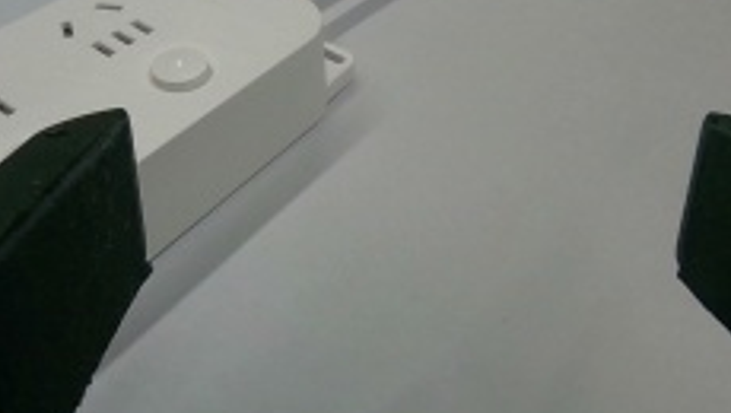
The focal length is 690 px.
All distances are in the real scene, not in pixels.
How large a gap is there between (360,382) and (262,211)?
56mm

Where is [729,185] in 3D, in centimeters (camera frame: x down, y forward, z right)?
(-0.3, 9.0, 4.8)

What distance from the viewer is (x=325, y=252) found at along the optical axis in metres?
0.17

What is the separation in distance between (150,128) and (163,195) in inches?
0.63

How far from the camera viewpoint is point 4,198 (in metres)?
0.08

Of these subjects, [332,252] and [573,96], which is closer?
[332,252]

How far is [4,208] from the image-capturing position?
0.246ft

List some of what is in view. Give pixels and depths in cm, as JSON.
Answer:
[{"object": "strip", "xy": [7, 112], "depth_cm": 16.3}]

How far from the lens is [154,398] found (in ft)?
0.48

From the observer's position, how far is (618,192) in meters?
0.19

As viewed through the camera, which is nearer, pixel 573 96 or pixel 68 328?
pixel 68 328

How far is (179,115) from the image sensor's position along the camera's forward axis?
16.3 centimetres

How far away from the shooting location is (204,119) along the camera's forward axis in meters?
0.16

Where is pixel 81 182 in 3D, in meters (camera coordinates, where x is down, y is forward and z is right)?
(-0.003, 0.084, -0.035)

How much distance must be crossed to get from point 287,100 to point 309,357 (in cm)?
7.1

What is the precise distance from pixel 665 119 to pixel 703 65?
3.6cm

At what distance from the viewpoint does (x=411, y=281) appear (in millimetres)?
170

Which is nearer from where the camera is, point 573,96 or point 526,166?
point 526,166
